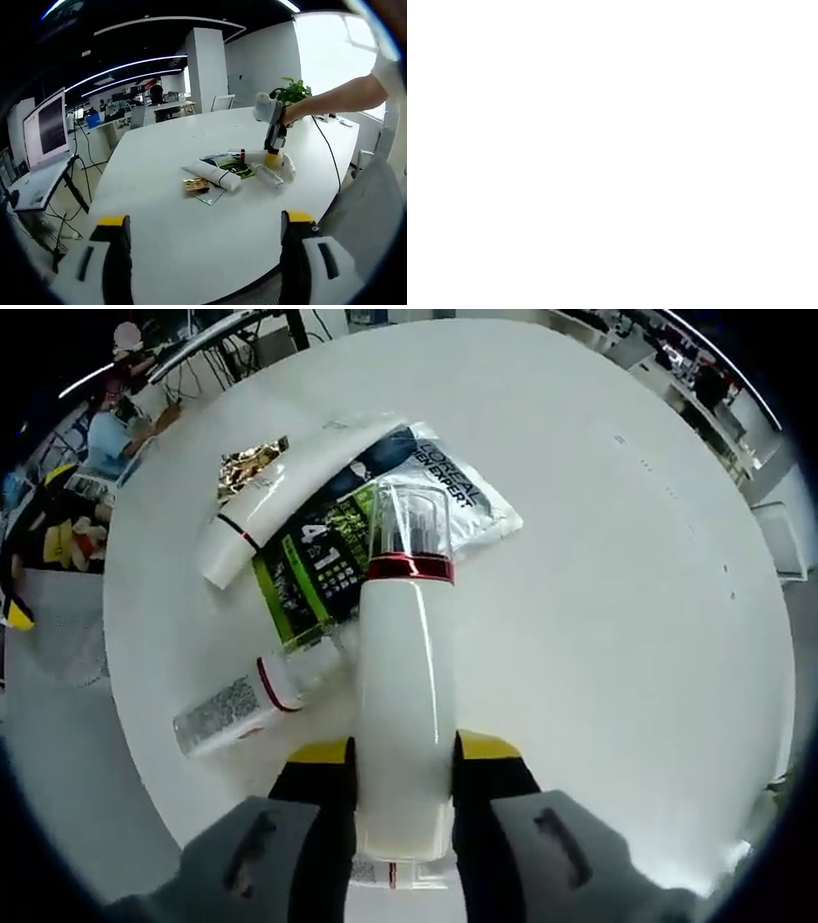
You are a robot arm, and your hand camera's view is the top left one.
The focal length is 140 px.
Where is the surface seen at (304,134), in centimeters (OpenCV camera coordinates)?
(52.6, -9.5, 57.4)

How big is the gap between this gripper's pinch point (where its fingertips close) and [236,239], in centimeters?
13.5

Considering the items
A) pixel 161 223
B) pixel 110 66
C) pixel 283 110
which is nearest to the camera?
pixel 161 223

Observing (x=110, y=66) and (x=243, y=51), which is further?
(x=110, y=66)

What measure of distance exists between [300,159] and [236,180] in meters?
0.27

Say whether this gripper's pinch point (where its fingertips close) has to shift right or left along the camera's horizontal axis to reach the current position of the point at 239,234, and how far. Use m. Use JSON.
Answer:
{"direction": "right", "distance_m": 0.062}

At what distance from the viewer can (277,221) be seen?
209 millimetres

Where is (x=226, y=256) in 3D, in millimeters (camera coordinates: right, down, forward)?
(32, 169, 166)

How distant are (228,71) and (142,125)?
10.094 ft

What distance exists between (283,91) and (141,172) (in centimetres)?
112.3

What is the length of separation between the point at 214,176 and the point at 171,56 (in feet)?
17.18

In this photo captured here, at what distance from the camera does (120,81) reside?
4463mm

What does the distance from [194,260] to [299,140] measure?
61.5cm

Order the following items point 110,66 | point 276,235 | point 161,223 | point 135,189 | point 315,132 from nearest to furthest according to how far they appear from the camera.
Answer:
1. point 276,235
2. point 161,223
3. point 135,189
4. point 315,132
5. point 110,66

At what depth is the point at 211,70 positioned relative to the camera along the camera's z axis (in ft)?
8.62

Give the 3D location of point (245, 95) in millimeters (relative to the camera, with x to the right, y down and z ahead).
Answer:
(1038, -1516, 3232)

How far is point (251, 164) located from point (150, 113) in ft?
7.43

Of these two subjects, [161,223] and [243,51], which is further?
[243,51]

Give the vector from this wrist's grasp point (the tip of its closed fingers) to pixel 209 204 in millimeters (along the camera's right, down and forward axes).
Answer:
(9, 63, 153)

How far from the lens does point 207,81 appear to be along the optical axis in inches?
106.36

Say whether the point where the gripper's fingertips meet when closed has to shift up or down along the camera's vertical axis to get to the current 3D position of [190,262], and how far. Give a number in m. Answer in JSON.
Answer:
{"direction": "down", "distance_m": 0.127}

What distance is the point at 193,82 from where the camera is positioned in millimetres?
2871

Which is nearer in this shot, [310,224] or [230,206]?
[310,224]

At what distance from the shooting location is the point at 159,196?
0.31m

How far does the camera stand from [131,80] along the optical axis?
4.74 m

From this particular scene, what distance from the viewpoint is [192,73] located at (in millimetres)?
2771

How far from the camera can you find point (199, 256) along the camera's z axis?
17.0 cm
